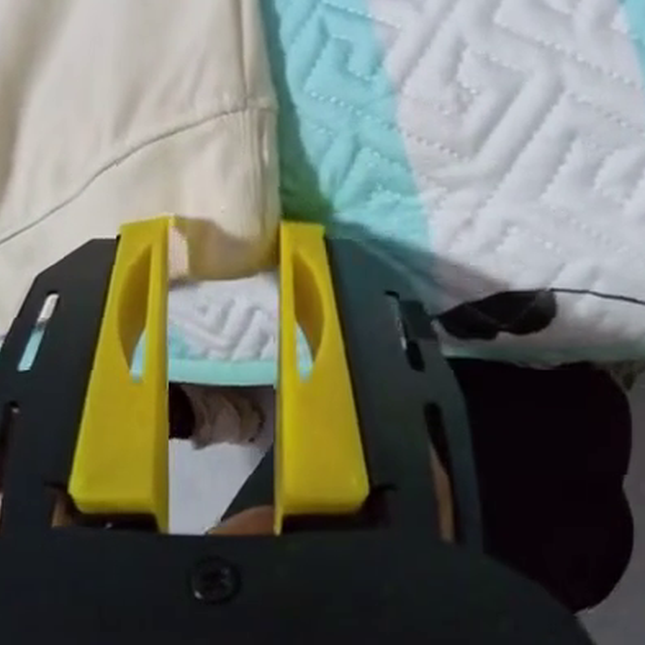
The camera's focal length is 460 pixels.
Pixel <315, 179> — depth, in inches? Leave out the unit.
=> 6.1
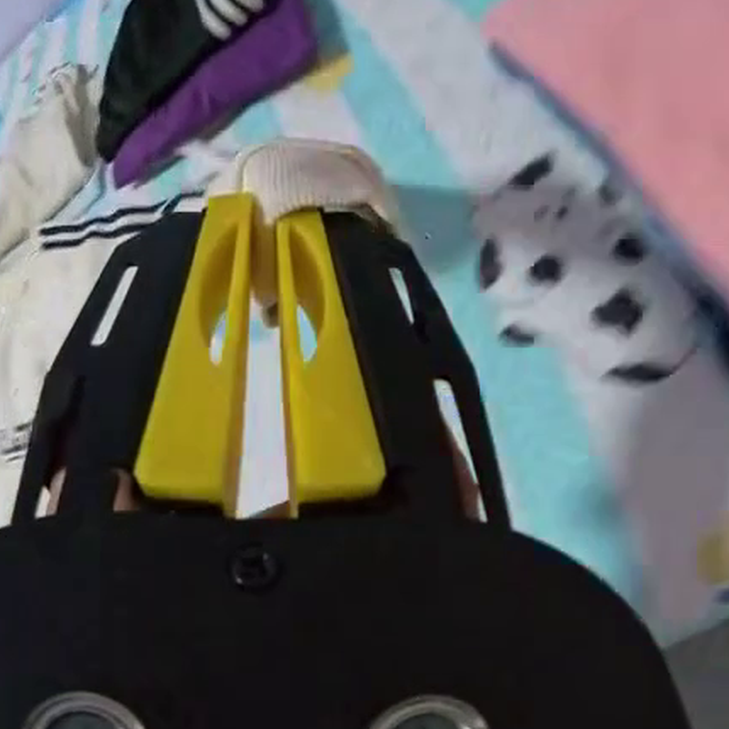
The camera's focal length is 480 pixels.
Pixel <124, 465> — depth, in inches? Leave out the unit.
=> 2.5
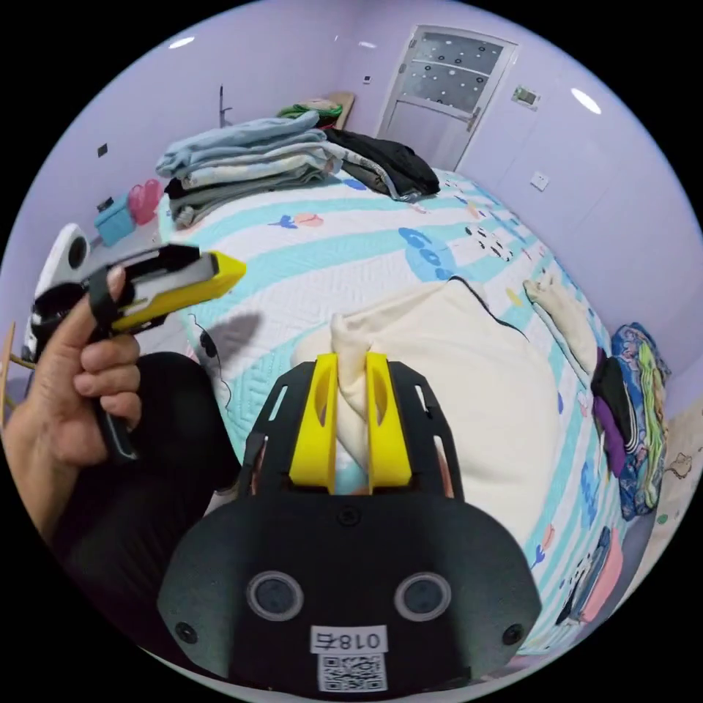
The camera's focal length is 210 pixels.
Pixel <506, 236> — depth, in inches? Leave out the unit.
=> 22.7
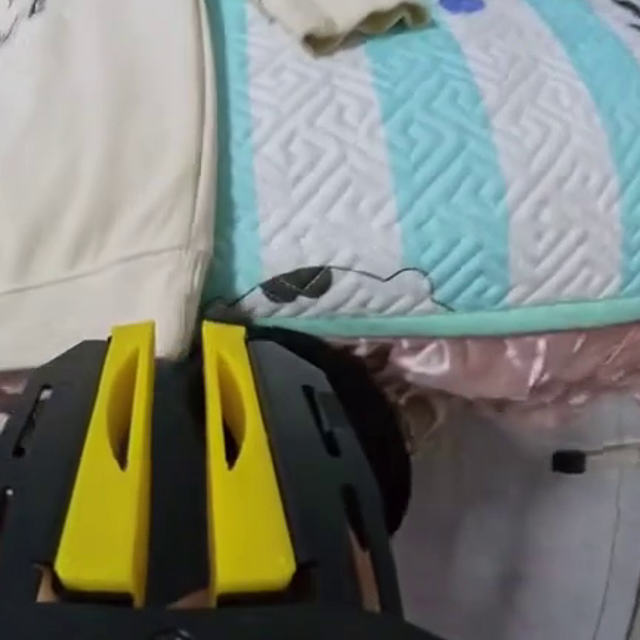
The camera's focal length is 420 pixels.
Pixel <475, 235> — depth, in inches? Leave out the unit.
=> 8.6
